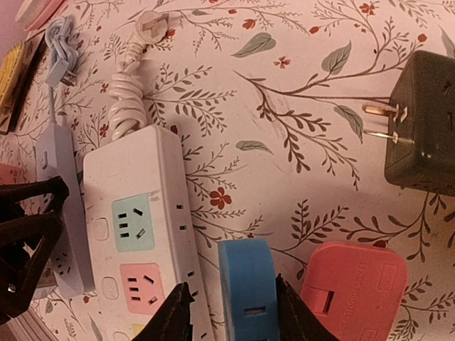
- Which side of the photo is the socket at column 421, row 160 not on, left or right?
= left
- Measuring each object's horizontal distance from the right edge of the image, which is closer, the pale blue power strip at column 249, row 288 or the socket?
= the socket
- If a tracker's offset is estimated x minus true x (rightward positive), and it put the estimate on the pale blue power strip at column 249, row 288 when the truth was the white power strip at column 139, row 225, is the offset positive or negative?
= positive
- Which side of the image centre is crowded by the white power strip at column 139, row 225, right or left?
= left
- Using screen coordinates where y increases downward, is the dy needed to move a cursor from the white power strip at column 139, row 225 to the socket positive or negative?
= negative
- If the pale blue power strip at column 249, row 288 were perfectly sharp in this shot, would any blur on the white power strip at column 139, row 225 come from it being behind the focus or in front of the focus?
= behind the focus
